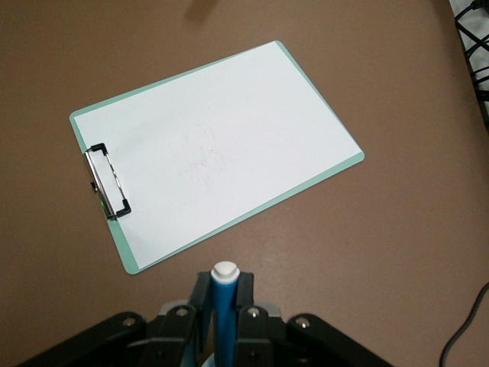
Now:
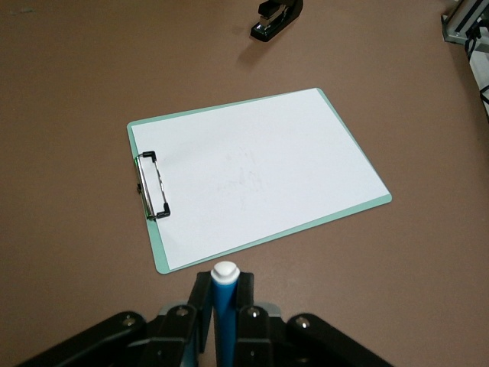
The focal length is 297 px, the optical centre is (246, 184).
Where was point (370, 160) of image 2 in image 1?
[340, 117]
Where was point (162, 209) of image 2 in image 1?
[122, 207]
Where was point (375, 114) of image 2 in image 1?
[342, 62]
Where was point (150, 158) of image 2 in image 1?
[100, 151]
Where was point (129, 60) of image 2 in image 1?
[59, 36]
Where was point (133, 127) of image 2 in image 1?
[76, 118]
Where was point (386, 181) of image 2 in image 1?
[358, 138]
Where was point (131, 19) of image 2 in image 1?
out of view
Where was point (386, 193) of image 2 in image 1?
[358, 152]
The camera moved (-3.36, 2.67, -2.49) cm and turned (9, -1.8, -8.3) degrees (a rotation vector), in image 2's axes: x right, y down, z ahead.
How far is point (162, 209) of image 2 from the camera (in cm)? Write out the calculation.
In image 1: (122, 207)
Lens distortion: small
Without the rotation = (122, 207) rotated by (-9, 1.8, 8.3) degrees = (125, 236)
Parallax in x = 125 − 162 = -37 px
Pixels from centre = 125 − 246 = -121 px
Depth = (focal length × move right − pixels from centre × move ahead) / parallax = (297 × (-3.36) − (-121) × (-2.49)) / (-37) = (-997.92 − 301.29) / (-37) = -1299.21 / (-37) = 35.1 cm
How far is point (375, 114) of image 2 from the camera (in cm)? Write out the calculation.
In image 1: (342, 62)
Lens distortion: small
Without the rotation = (342, 62) rotated by (-9, 1.8, 8.3) degrees = (360, 127)
Parallax in x = 360 − 375 = -15 px
Pixels from centre = 360 − 246 = 114 px
Depth = (focal length × move right − pixels from centre × move ahead) / parallax = (297 × (-3.36) − 114 × (-2.49)) / (-15) = (-997.92 − (-283.86)) / (-15) = -714.06 / (-15) = 47.6 cm
